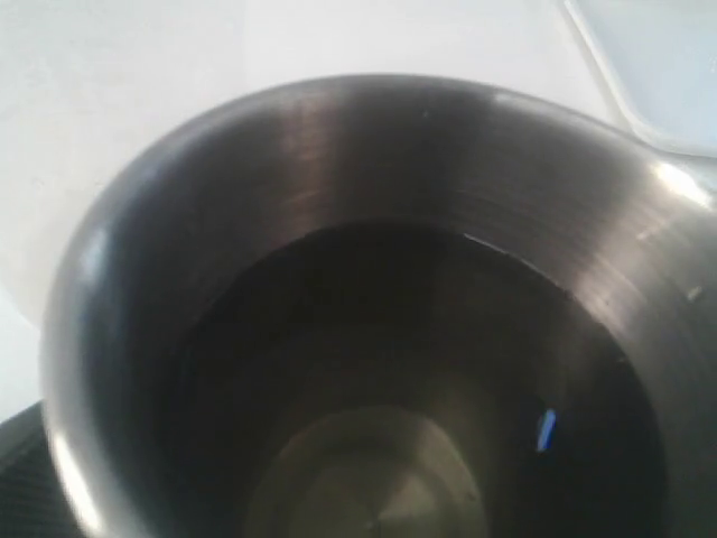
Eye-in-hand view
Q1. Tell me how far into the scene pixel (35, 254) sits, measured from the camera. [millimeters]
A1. About 208 mm.

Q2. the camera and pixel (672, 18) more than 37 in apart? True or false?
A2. False.

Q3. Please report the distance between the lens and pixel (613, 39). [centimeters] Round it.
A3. About 41 cm.

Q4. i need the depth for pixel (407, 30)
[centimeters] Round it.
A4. About 39 cm.

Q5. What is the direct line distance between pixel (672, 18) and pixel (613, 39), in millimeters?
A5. About 95 mm.

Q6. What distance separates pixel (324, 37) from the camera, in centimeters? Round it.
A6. About 37 cm.

